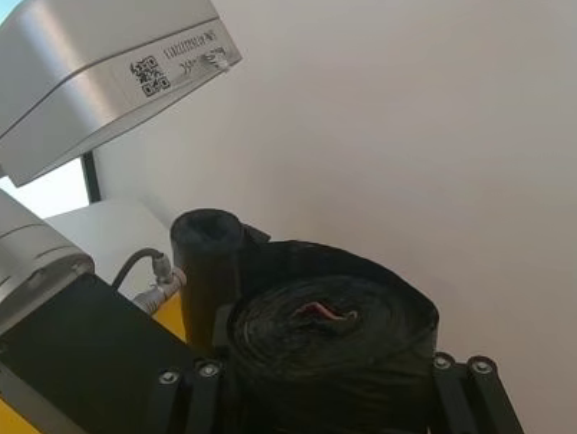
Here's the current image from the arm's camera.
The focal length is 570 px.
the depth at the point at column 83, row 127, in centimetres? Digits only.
9.4

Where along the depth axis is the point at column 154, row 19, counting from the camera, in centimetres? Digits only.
10.2

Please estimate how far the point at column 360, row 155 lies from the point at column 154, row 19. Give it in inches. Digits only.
9.2

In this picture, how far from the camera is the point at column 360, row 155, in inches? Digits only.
12.9

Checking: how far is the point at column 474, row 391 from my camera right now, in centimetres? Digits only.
13.8

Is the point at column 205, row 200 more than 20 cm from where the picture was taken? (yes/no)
yes

